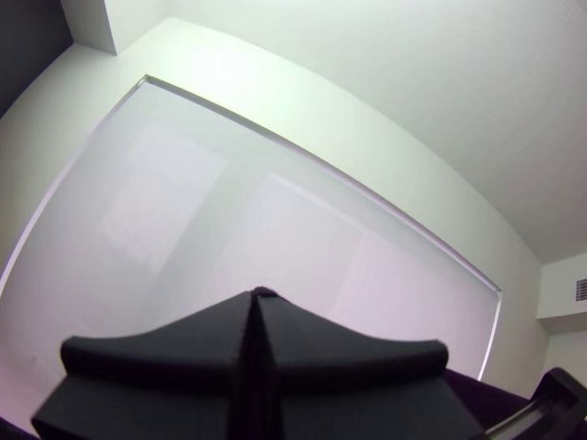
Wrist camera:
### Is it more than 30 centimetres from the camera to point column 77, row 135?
Yes

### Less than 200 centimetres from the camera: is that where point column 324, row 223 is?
Yes

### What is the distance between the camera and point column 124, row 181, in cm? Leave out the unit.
76.8

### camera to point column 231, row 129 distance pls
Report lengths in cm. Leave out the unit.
93.5

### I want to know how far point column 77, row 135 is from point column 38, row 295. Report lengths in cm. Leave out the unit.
58.1

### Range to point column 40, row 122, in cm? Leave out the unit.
72.3

